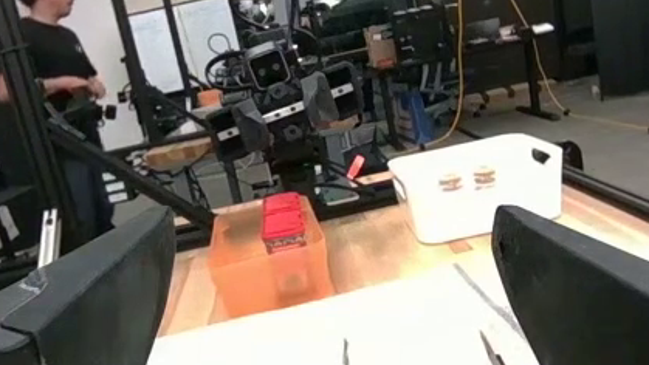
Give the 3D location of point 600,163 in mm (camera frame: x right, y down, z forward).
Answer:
(1700, -124, 3199)

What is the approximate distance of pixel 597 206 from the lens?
2.081 ft

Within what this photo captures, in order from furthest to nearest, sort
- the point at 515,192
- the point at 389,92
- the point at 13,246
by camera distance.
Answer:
1. the point at 389,92
2. the point at 13,246
3. the point at 515,192

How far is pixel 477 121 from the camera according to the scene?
4517mm

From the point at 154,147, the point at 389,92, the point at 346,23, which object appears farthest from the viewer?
the point at 346,23

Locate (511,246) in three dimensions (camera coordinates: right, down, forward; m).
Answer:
(0.037, 0.013, 0.104)

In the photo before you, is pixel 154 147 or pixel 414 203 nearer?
pixel 414 203

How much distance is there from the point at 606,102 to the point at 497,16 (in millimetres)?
1228

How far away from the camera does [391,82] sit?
12.880 ft

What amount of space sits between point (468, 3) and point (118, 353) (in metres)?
4.664

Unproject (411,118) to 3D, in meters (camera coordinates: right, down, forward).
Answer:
(0.674, -0.508, 3.980)

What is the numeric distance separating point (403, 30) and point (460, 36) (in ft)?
1.785

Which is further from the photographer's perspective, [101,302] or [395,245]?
[395,245]

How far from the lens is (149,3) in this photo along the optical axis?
11.323ft

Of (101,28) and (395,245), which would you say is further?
(101,28)

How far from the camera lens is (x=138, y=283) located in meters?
0.085

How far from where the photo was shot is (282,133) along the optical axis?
599 mm

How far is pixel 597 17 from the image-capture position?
13.462 feet

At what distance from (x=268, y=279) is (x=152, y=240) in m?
0.449

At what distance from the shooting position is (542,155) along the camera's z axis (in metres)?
0.671

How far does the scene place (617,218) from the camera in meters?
0.592

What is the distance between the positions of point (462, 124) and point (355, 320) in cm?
419.1

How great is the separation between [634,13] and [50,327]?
192.14 inches
